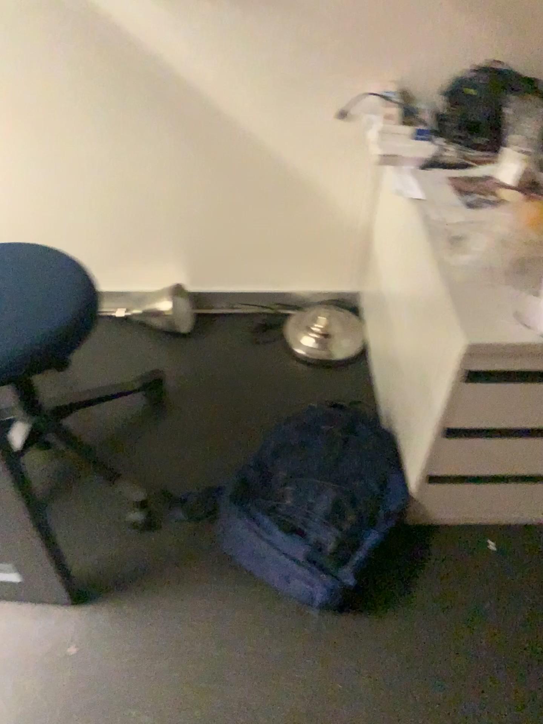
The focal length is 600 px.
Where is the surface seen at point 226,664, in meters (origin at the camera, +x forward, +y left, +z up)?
(1.21, 0.09, -0.62)

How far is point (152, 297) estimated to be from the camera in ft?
6.31

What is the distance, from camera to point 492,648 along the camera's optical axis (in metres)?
1.25

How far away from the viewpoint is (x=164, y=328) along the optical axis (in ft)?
6.23

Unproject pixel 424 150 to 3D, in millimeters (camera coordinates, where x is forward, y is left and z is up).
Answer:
(1479, -376, 500)

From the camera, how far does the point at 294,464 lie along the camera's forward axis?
1398mm

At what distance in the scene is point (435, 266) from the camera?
1.18 metres

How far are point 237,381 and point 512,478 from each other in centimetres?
80

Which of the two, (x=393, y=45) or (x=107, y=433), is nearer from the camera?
(x=393, y=45)

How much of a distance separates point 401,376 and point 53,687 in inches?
41.0

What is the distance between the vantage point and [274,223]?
1773 mm

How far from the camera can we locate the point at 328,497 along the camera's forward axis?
132 centimetres

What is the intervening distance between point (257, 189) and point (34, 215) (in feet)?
2.14

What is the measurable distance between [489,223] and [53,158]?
1.14 metres

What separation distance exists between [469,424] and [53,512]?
976mm

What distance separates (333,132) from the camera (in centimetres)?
158

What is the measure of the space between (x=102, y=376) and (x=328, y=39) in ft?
3.53

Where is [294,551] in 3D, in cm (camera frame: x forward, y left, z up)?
(123, -5, -40)

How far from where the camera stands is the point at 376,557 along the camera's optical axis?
49.9 inches

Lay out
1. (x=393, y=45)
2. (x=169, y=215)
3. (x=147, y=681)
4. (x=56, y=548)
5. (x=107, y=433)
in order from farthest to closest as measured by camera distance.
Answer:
(x=169, y=215)
(x=107, y=433)
(x=393, y=45)
(x=56, y=548)
(x=147, y=681)

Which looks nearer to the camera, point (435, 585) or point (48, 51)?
point (435, 585)

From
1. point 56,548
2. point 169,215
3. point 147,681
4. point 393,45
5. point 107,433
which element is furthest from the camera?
point 169,215

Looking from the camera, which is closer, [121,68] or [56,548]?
[56,548]
